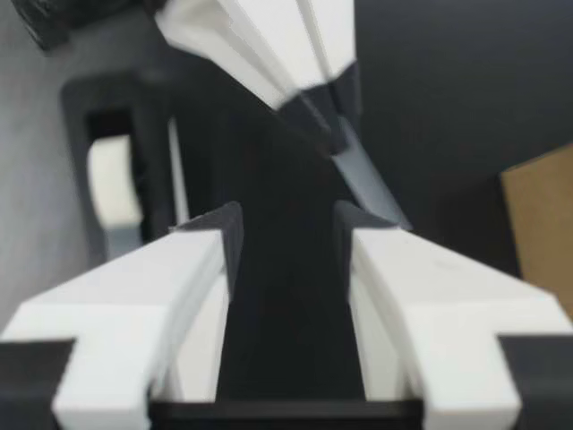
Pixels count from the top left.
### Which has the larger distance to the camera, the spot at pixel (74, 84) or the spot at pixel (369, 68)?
Of the spot at pixel (74, 84) and the spot at pixel (369, 68), the more remote from the camera is the spot at pixel (369, 68).

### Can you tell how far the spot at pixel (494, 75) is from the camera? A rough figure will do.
In camera coordinates, the spot at pixel (494, 75) has a depth of 0.40m.

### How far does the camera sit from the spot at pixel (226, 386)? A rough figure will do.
Seen from the camera, the spot at pixel (226, 386) lies at a depth of 0.37m.

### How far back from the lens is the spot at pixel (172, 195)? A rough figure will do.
The z-distance from the camera to the spot at pixel (172, 195) is 0.35m.

